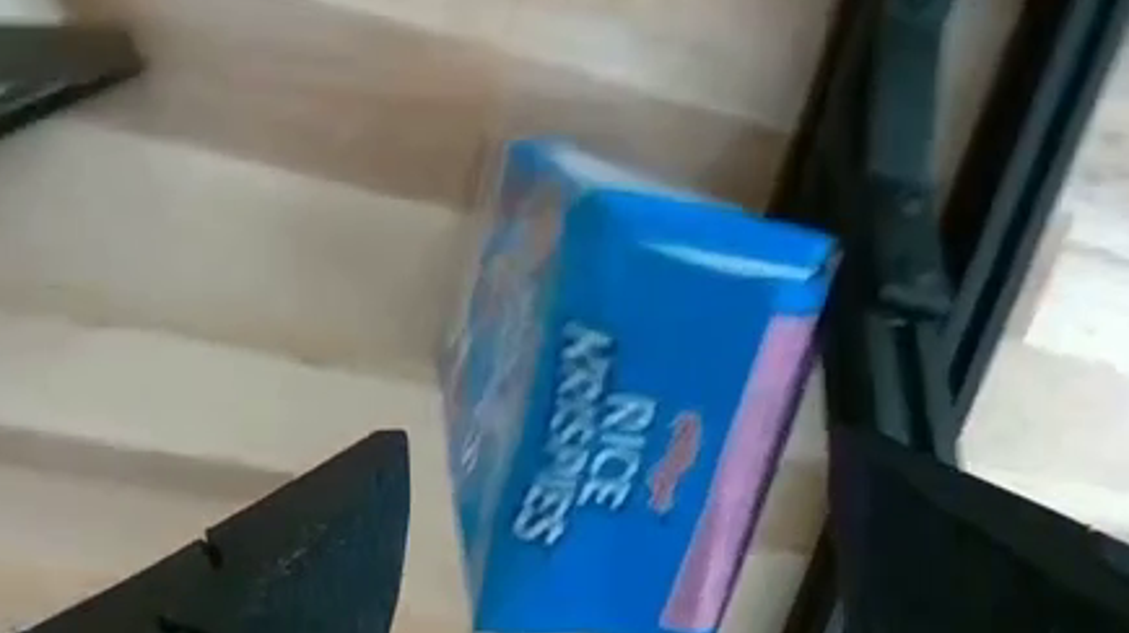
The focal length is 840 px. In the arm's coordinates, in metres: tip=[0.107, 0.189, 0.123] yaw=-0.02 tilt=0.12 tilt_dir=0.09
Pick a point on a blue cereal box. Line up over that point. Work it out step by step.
Blue cereal box: pixel (629, 434)
Going straight down, the gripper lands at: (616, 418)
Error right in the picture ≈ 0.002 m
Error up in the picture ≈ -0.003 m
Picture right, in the arm's axes = (cos(yaw), sin(yaw)) = (cos(-0.02), sin(-0.02)) = (1.000, -0.020)
Picture up, in the arm's axes = (-sin(yaw), cos(yaw)) = (0.020, 1.000)
Move = error right * picture right + error up * picture up = 0.002 * (1.000, -0.020) + (-0.003) * (0.020, 1.000) = (0.002, -0.003) m
Target = tip + move = (0.107, 0.189) + (0.002, -0.003) = (0.109, 0.186) m
Length of the move = sqrt(0.002^2 + (-0.003)^2) = 0.004 m
Lined up before the move (within 0.02 m)? 0.004 < 0.02, so yes
